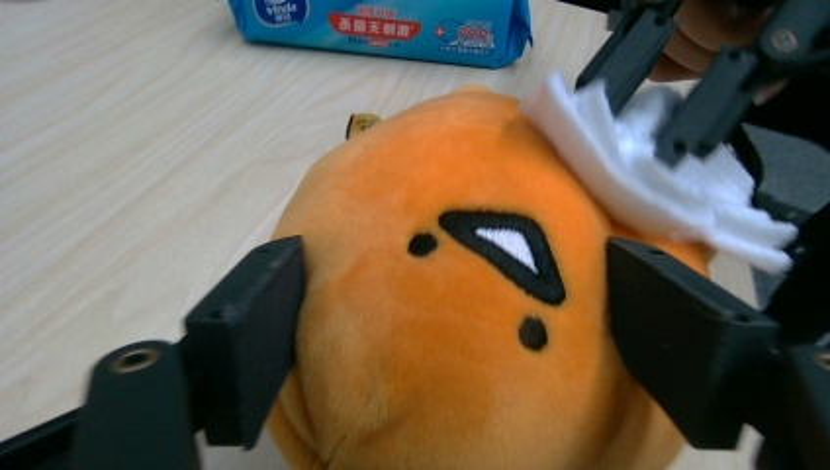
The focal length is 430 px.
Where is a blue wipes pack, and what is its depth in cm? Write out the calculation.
Position in the image: (453, 32)
Endpoints: (243, 34), (529, 34)
Span in pixels = 529 - 243 = 286 px
Physical span ~ 19.9 cm
Depth = focal length * physical span / span in pixels = 430 * 19.9 / 286 = 29.9 cm
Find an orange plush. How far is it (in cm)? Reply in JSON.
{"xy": [459, 373], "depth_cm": 7.2}
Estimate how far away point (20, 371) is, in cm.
14.7
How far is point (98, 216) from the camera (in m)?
0.192
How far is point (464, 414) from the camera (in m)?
0.070
